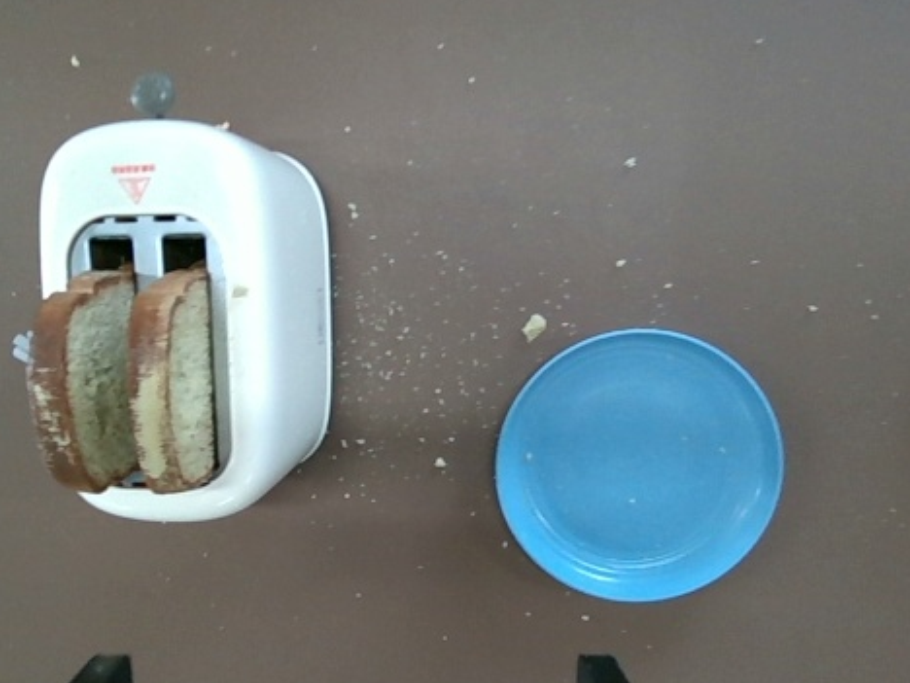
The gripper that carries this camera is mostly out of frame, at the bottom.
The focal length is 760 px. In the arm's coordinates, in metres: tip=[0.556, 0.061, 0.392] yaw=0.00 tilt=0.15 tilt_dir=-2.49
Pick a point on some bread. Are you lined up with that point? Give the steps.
Bread: at (76, 372)
Going straight down, the gripper lands at: (456, 372)
Offset right in the image ~ -0.166 m
Offset up in the image ~ 0.037 m
Image right, in the arm's axes = (cos(yaw), sin(yaw)) = (cos(0.00), sin(0.00)) = (1.000, 0.000)
Image up, in the arm's axes = (-sin(yaw), cos(yaw)) = (0.000, 1.000)
Move = offset right * image right + offset up * image up = -0.166 * (1.000, 0.000) + 0.037 * (0.000, 1.000) = (-0.166, 0.037) m
Goal = tip + move = (0.556, 0.061) + (-0.166, 0.037) = (0.390, 0.098) m
Distance to move = sqrt((-0.166)**2 + 0.037**2) = 0.170 m
Lined up (within 0.02 m)? 0.170 >= 0.02, so no
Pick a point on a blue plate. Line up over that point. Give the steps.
Blue plate: at (642, 444)
Going straight down, the gripper lands at: (456, 372)
Offset right in the image ~ 0.134 m
Offset up in the image ~ -0.052 m
Image right, in the arm's axes = (cos(yaw), sin(yaw)) = (cos(0.00), sin(0.00)) = (1.000, 0.000)
Image up, in the arm's axes = (-sin(yaw), cos(yaw)) = (0.000, 1.000)
Move = offset right * image right + offset up * image up = 0.134 * (1.000, 0.000) + (-0.052) * (0.000, 1.000) = (0.134, -0.052) m
Goal = tip + move = (0.556, 0.061) + (0.134, -0.052) = (0.690, 0.009) m
Distance to move = sqrt(0.134**2 + (-0.052)**2) = 0.144 m
Lined up before the move (within 0.02 m)? 0.144 >= 0.02, so no
